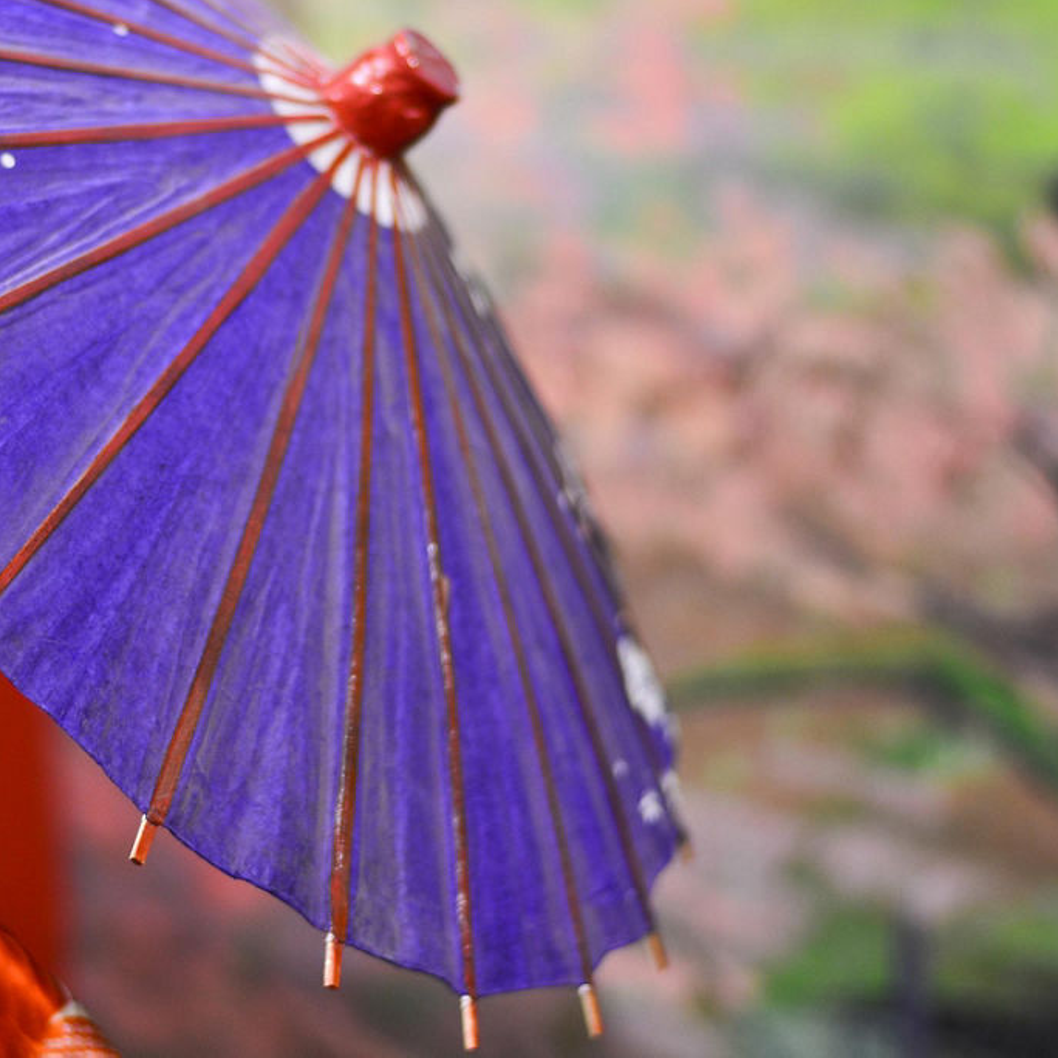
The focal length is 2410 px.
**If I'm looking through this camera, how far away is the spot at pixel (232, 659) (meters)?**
0.698 m

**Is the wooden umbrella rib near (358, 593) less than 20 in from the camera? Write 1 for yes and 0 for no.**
0

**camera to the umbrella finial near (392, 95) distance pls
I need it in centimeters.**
74.4 cm

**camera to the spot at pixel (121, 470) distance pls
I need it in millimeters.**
693 mm

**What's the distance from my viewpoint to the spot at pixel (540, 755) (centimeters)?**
75.9 cm

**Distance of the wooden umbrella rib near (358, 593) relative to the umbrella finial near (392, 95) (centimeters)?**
15.5 cm

